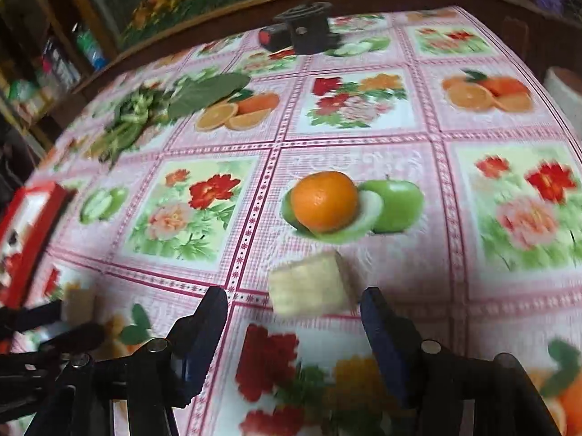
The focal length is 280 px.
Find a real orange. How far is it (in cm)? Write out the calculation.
Location: (324, 201)
Endpoints: (292, 209), (357, 194)
Span in pixels = √((357 - 292)² + (209 - 194)²) = 67 px
Real span ≈ 3.5 cm
Depth = focal length · real span / span in pixels = 280 · 3.5 / 67 = 14.6 cm
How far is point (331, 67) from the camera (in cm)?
27.1
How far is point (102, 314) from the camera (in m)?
0.162
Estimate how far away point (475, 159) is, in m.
0.149
